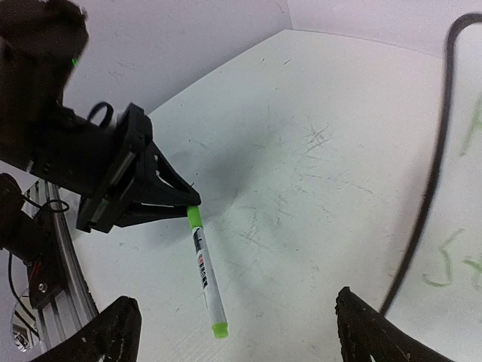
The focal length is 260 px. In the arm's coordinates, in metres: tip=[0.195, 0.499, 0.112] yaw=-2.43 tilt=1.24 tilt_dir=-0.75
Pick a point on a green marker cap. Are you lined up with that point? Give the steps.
Green marker cap: at (220, 328)
Spot straight below the gripper: (281, 345)
Gap right in the picture ≈ -0.038 m
Gap up in the picture ≈ 0.011 m
Picture right, in the arm's axes = (cos(yaw), sin(yaw)) = (cos(-2.43), sin(-2.43)) = (-0.757, -0.653)
Picture up, in the arm's axes = (-sin(yaw), cos(yaw)) = (0.653, -0.757)
Move = gap right × picture right + gap up × picture up = -0.038 × (-0.757, -0.653) + 0.011 × (0.653, -0.757) = (0.036, 0.016) m
Target = tip + move = (0.195, 0.499) + (0.036, 0.016) = (0.231, 0.515) m
Distance to move = √(0.036² + 0.016²) = 0.039 m
Lined up (within 0.02 m)? 0.039 ≥ 0.02, so no
